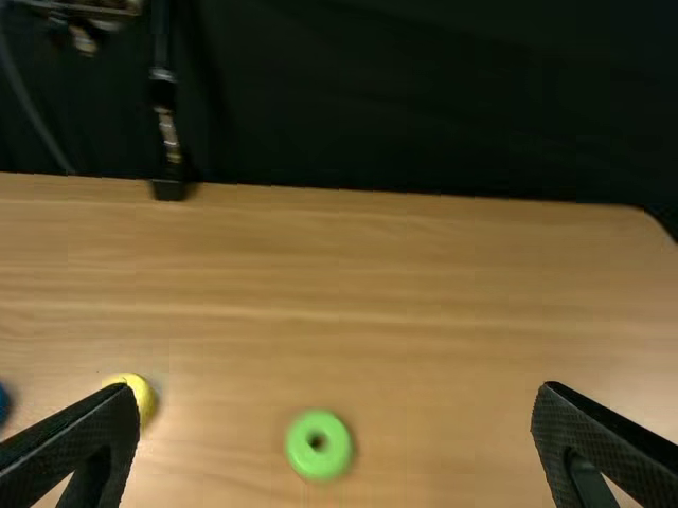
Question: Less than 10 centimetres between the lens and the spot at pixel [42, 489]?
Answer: Yes

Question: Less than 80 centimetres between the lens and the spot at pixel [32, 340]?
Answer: Yes

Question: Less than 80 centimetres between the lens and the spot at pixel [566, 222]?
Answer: Yes

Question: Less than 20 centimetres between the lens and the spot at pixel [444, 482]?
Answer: No

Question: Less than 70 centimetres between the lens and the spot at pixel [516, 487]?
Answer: Yes

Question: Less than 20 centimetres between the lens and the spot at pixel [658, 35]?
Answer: No

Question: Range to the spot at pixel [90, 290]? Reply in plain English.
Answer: From the lens, the spot at pixel [90, 290] is about 45.3 centimetres away.

